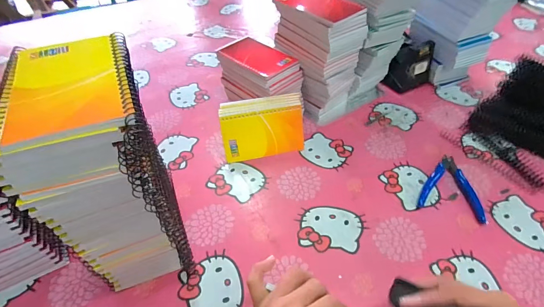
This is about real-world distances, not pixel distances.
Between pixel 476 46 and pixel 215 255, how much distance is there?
1.957 ft

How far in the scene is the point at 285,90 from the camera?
54.1cm

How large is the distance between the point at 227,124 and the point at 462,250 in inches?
14.46

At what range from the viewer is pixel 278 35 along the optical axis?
56.5 cm

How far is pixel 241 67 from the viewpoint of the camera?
52.5 cm

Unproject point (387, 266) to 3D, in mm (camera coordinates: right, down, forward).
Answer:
(144, 141, 391)

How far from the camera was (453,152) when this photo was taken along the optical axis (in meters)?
0.512

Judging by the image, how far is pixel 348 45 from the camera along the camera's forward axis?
1.648 ft

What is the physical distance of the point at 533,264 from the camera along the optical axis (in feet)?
1.275

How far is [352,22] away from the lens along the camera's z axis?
18.56 inches

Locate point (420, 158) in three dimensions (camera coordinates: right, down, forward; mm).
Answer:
(241, 8, 510)

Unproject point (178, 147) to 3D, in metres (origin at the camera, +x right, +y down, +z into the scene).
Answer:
(-0.162, -0.011, 0.543)

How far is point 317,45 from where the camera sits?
493 mm

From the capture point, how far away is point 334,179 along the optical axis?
487 millimetres

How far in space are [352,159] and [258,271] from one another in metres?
0.276

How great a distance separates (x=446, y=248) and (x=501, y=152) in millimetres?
219

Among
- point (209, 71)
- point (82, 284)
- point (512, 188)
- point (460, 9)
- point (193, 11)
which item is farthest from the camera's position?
point (193, 11)

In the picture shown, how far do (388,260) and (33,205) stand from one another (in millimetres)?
377

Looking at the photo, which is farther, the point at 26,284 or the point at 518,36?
the point at 518,36

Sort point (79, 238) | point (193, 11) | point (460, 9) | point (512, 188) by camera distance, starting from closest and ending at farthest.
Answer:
point (79, 238) < point (512, 188) < point (460, 9) < point (193, 11)

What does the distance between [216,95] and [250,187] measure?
9.75 inches

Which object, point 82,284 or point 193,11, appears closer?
point 82,284

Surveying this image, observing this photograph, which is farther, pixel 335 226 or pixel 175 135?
pixel 175 135
